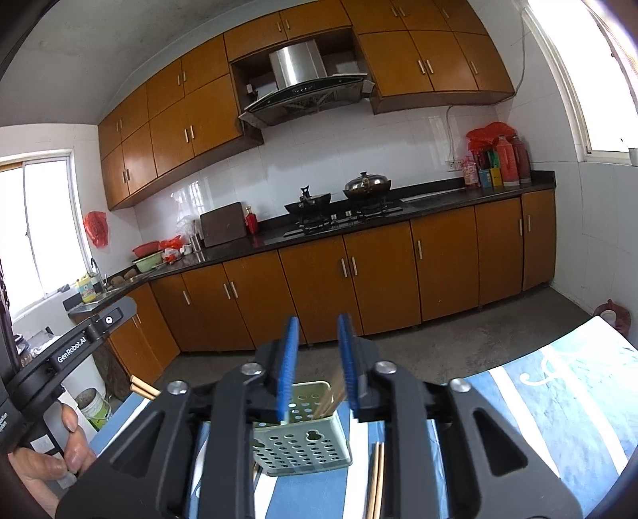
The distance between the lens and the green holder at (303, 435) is 0.23 m.
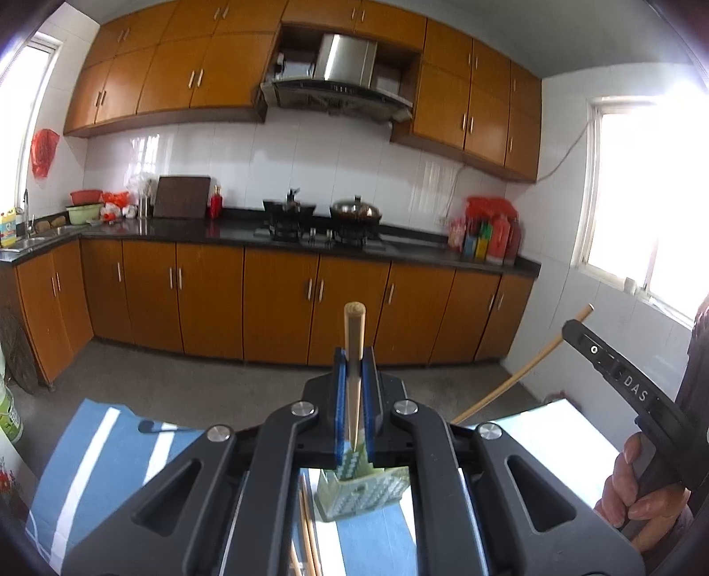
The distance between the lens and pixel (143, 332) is 1.28 m.
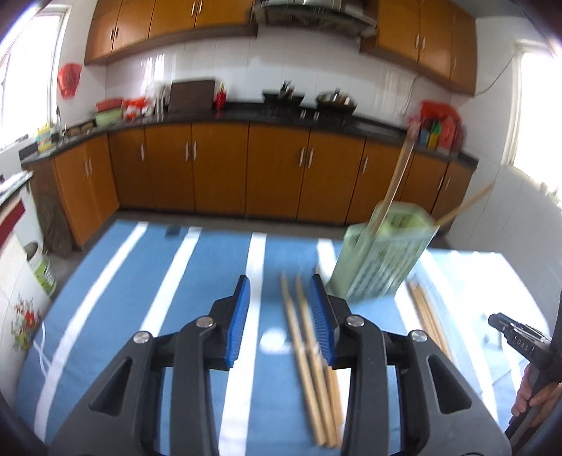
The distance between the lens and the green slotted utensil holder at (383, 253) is 0.25 m.
